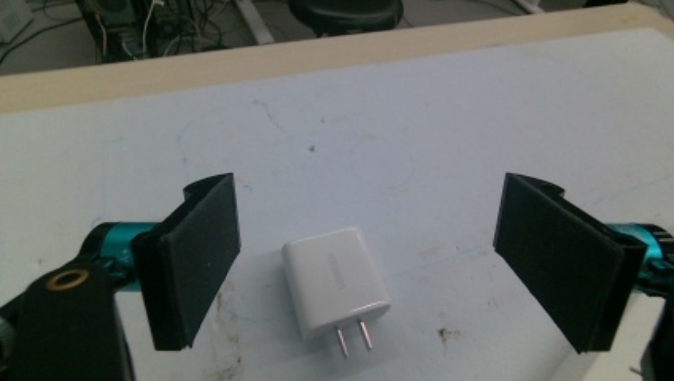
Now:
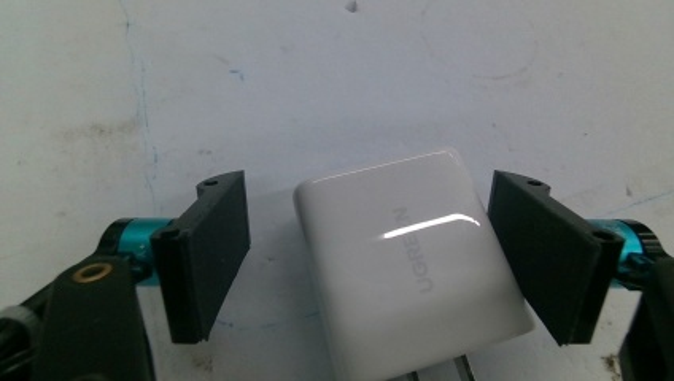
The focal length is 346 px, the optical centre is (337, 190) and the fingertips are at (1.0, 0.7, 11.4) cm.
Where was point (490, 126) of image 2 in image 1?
[386, 214]
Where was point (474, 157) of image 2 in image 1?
[376, 230]
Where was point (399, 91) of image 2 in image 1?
[337, 195]
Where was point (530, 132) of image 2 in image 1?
[406, 217]
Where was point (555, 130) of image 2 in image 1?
[420, 216]
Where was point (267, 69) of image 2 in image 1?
[264, 184]
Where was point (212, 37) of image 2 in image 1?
[233, 167]
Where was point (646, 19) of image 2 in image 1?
[472, 155]
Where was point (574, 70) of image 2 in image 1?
[432, 183]
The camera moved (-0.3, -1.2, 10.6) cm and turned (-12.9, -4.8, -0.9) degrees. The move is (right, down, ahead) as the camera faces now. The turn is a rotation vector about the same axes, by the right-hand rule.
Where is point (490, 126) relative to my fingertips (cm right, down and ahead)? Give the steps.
Same point in image 1: (386, 214)
Lens distortion: small
With the camera's turn undone = (386, 214) rotated by (12.9, 4.8, 0.9) degrees = (417, 136)
Disparity in x = 417 - 490 = -73 px
Pixels from centre = 417 - 337 = 80 px
Depth = (focal length * move right - pixels from centre * move ahead) / disparity = (346 * (-0.3) - 80 * 10.6) / (-73) = (-103.8 - 848) / (-73) = -951.8 / (-73) = 13.0 cm
Right of the camera = (x - centre x) * depth / focal length = (490 - 337) * 13.0 / 346 = 5.7 cm
Down from the camera = (y - centre y) * depth / focal length = (126 - 190) * 13.0 / 346 = -2.4 cm
Offset = (right, down, depth) - fingertips = (5.7, -2.4, 13.0) - (1.0, 0.7, 11.4) = (4.7, -3.1, 1.6) cm
Between the fingers? no
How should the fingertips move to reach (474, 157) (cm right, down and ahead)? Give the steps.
Same point in image 1: (376, 230)
Lens distortion: small
With the camera's turn undone = (376, 230) rotated by (12.9, 4.8, 0.9) degrees = (406, 153)
Disparity in x = 406 - 474 = -68 px
Pixels from centre = 406 - 337 = 69 px
Depth = (focal length * move right - pixels from centre * move ahead) / disparity = (346 * (-0.3) - 69 * 10.6) / (-68) = (-103.8 - 731.4) / (-68) = -835.2 / (-68) = 12.3 cm
Right of the camera = (x - centre x) * depth / focal length = (474 - 337) * 12.3 / 346 = 4.9 cm
Down from the camera = (y - centre y) * depth / focal length = (157 - 190) * 12.3 / 346 = -1.2 cm
Offset = (right, down, depth) - fingertips = (4.9, -1.2, 12.3) - (1.0, 0.7, 11.4) = (3.9, -1.9, 0.9) cm
Between the fingers? maybe
